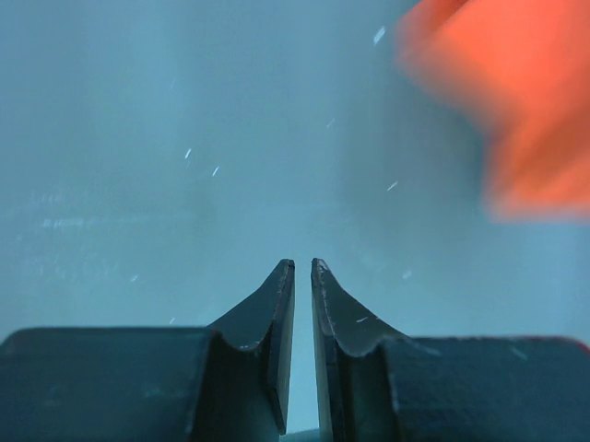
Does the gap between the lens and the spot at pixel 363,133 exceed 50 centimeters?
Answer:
no
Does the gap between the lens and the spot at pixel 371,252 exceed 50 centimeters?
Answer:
no
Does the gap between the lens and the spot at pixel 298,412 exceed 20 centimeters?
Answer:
yes
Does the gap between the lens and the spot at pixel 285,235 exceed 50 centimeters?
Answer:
no
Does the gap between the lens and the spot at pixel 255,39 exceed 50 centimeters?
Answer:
no
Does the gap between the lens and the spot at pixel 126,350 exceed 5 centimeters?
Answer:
no
